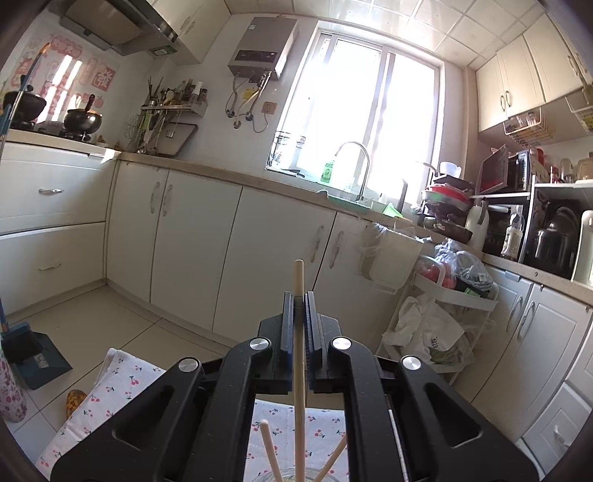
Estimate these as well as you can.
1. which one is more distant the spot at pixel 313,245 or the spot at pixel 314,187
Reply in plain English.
The spot at pixel 314,187 is further away.
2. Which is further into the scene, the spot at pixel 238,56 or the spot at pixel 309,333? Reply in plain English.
My answer is the spot at pixel 238,56.
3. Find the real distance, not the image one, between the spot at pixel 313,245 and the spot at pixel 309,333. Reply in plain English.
My estimate is 78 cm.
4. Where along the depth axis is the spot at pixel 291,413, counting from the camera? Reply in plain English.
The camera is 28 cm from the spot at pixel 291,413.
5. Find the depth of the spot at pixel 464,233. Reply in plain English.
It's about 83 cm away.
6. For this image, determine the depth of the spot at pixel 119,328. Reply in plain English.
Maybe 77 cm.
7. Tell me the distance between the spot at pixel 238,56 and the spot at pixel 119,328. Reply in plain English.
The distance is about 173 cm.
